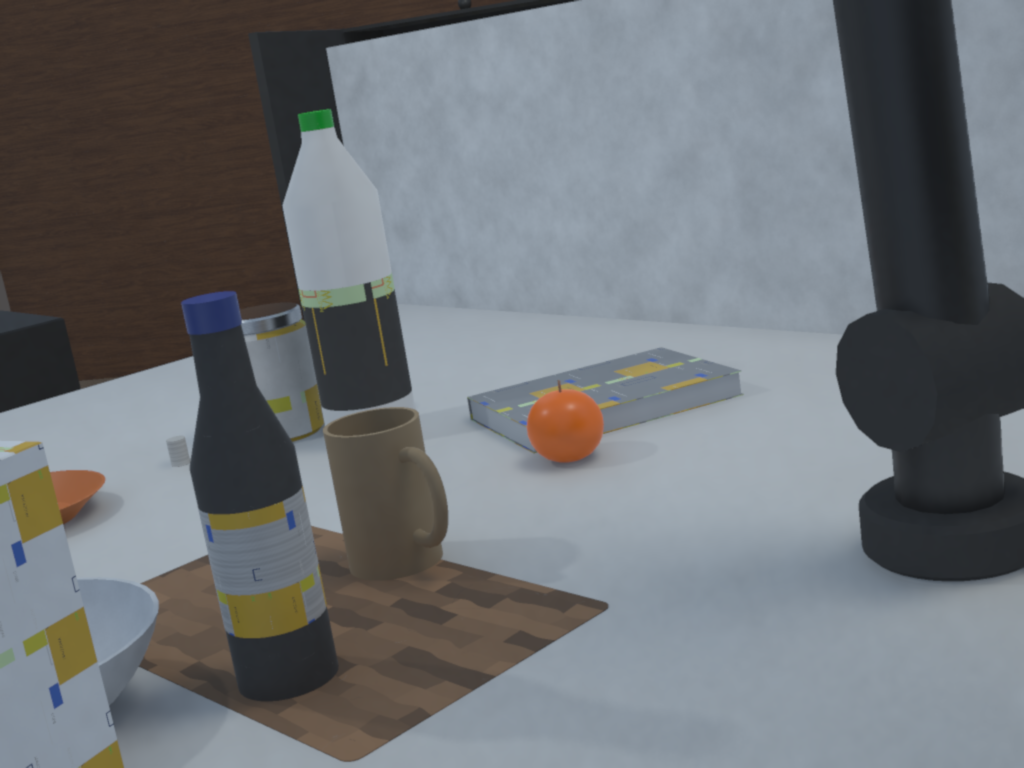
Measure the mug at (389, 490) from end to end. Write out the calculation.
Physical size ≈ 12.3 cm
Endpoints: (374, 409), (406, 576)
Size in the image = √((406 − 374)² + (576 − 409)²) = 170 px
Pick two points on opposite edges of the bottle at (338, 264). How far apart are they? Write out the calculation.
Physical size ≈ 8.5 cm
Endpoints: (296, 272), (388, 256)
Size in the image = √((388 − 296)² + (272 − 256)²) = 93 px
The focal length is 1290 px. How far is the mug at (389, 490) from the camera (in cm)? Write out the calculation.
Distance from the camera = focal length × physical size ÷ size in the image = 1290 × 12.3 ÷ 170 = 93.3 cm
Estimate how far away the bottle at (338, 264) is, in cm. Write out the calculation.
Distance from the camera = focal length × physical size ÷ size in the image = 1290 × 8.5 ÷ 93 = 117.9 cm
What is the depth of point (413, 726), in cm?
68.5
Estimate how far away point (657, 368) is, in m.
1.240
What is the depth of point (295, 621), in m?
0.730
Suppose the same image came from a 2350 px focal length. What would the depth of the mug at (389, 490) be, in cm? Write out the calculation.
Distance from the camera = focal length × physical size ÷ size in the image = 2350 × 12.3 ÷ 170 = 170.0 cm
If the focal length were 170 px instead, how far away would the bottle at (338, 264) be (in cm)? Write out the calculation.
Distance from the camera = focal length × physical size ÷ size in the image = 170 × 8.5 ÷ 93 = 15.5 cm
